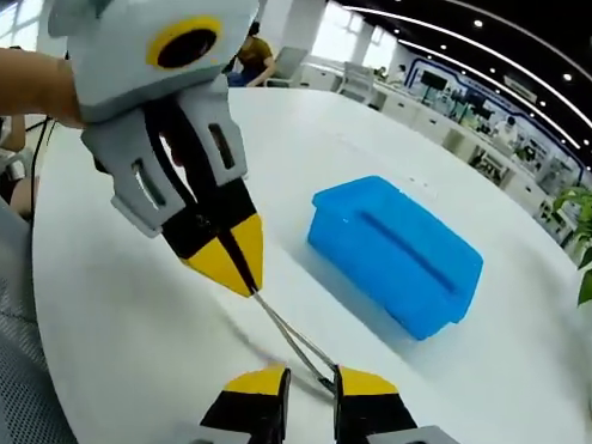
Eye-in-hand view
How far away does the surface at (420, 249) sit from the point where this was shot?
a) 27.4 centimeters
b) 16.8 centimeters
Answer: a) 27.4 centimeters
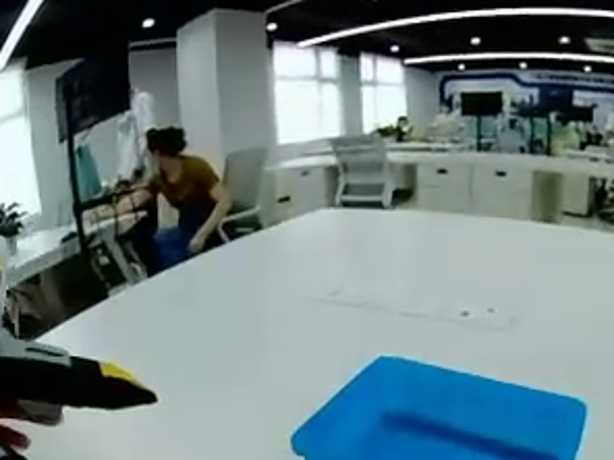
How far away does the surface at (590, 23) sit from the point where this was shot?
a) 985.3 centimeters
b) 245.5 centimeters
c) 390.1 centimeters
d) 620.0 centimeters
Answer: c) 390.1 centimeters
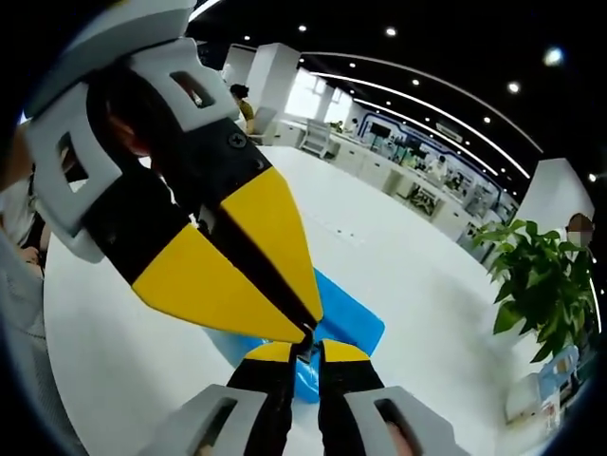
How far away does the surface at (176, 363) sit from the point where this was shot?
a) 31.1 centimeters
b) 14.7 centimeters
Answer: b) 14.7 centimeters
